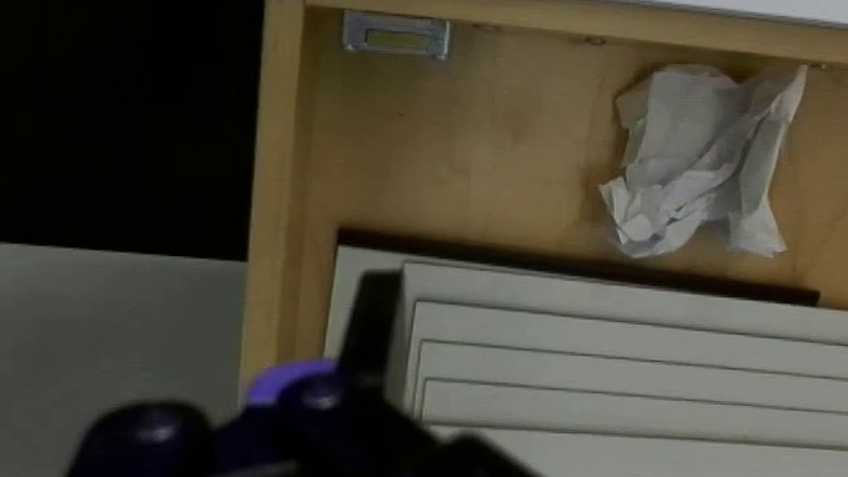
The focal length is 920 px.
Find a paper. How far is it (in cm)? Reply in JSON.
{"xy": [706, 121], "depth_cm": 39.8}
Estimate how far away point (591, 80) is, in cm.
41.2
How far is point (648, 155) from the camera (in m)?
0.397
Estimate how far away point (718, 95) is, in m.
0.399
